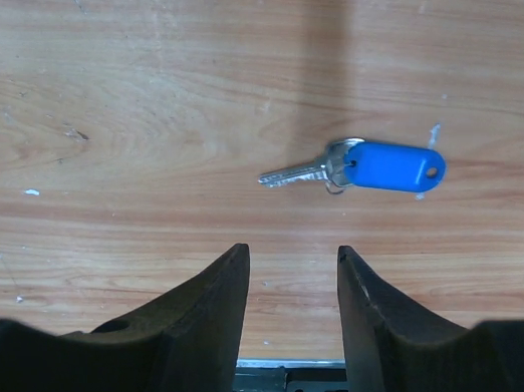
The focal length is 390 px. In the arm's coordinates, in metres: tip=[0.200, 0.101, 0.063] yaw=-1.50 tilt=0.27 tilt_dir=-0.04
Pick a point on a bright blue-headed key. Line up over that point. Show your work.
Bright blue-headed key: at (375, 165)
Spot straight below the gripper: (292, 187)
Error right in the picture ≈ 0.038 m
Error up in the picture ≈ 0.013 m
Picture right, in the arm's axes = (cos(yaw), sin(yaw)) = (cos(-1.50), sin(-1.50)) = (0.071, -0.997)
Picture up, in the arm's axes = (-sin(yaw), cos(yaw)) = (0.997, 0.071)
Move = error right × picture right + error up × picture up = 0.038 × (0.071, -0.997) + 0.013 × (0.997, 0.071) = (0.016, -0.037) m
Goal = tip + move = (0.200, 0.101) + (0.016, -0.037) = (0.216, 0.064) m
Length of the move = √(0.016² + (-0.037)²) = 0.040 m
Lined up already (within 0.02 m)? 0.040 ≥ 0.02, so no
